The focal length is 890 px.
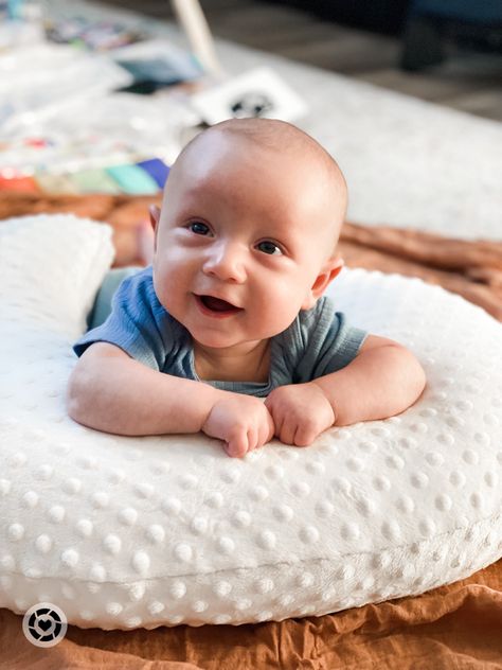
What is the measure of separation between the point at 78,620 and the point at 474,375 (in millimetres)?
489

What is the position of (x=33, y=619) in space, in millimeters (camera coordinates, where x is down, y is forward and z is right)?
(259, 816, -199)

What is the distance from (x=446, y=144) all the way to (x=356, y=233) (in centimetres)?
104

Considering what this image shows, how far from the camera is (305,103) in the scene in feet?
9.08

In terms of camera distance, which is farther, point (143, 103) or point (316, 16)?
point (316, 16)

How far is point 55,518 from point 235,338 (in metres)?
0.24

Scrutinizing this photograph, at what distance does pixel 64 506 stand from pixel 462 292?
0.84m

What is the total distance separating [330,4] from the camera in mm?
3654

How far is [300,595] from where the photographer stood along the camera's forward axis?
82 cm

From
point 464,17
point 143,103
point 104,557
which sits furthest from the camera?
point 464,17

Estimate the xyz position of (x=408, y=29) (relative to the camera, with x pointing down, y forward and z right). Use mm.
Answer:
(-1057, 3094, 544)

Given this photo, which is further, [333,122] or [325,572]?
[333,122]

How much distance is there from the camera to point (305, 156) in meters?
0.88

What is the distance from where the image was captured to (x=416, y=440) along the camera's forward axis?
897 mm

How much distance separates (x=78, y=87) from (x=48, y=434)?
1719 millimetres

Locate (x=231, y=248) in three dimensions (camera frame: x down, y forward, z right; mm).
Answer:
(-82, 849, -19)

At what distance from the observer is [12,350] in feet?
3.33

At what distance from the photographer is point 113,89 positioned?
2.39 metres

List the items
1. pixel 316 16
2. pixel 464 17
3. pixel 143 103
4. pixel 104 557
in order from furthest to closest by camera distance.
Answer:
1. pixel 316 16
2. pixel 464 17
3. pixel 143 103
4. pixel 104 557

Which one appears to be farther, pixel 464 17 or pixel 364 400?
pixel 464 17

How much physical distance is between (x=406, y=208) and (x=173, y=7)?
6.90 feet

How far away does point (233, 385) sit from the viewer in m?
0.98

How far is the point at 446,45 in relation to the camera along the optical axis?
322 centimetres
